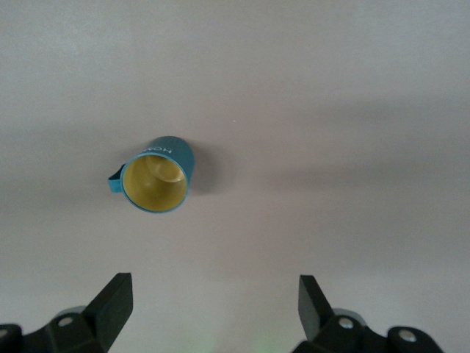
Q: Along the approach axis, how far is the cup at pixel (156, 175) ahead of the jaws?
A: 11.3 inches.
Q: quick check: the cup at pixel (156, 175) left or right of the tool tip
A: Left.
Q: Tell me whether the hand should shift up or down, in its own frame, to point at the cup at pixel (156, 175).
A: Up.
